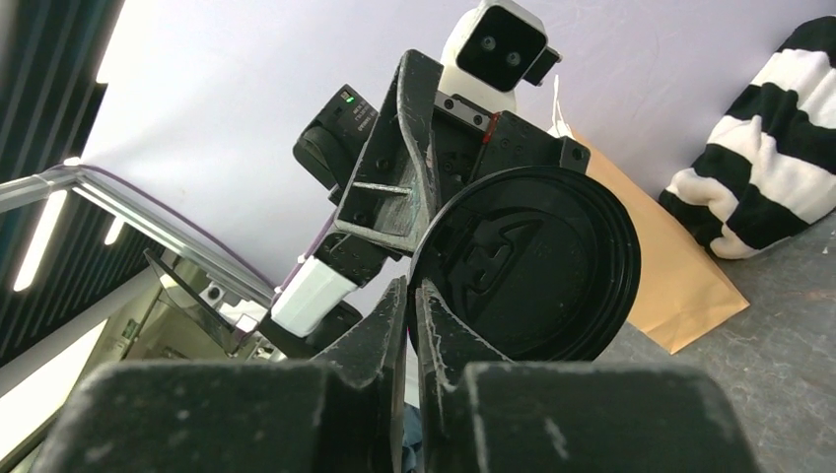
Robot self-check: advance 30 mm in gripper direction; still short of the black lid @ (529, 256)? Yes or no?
No.
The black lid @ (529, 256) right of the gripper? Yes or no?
Yes.
